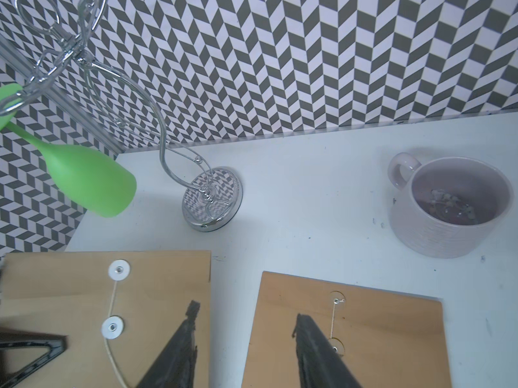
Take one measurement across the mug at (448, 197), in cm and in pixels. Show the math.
Real span ~ 11.9 cm
Opposite edges: (444, 258), (452, 156)
Span in the image = sqrt((452 - 444)**2 + (258 - 156)**2) = 102 px
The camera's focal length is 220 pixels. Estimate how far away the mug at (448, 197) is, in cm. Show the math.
Depth = focal length * real span / span in the image = 220 * 11.9 / 102 = 25.7 cm
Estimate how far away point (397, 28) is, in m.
0.30
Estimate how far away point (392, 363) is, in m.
0.26
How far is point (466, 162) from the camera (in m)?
0.25
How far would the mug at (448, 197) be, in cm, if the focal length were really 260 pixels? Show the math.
Depth = focal length * real span / span in the image = 260 * 11.9 / 102 = 30.3 cm
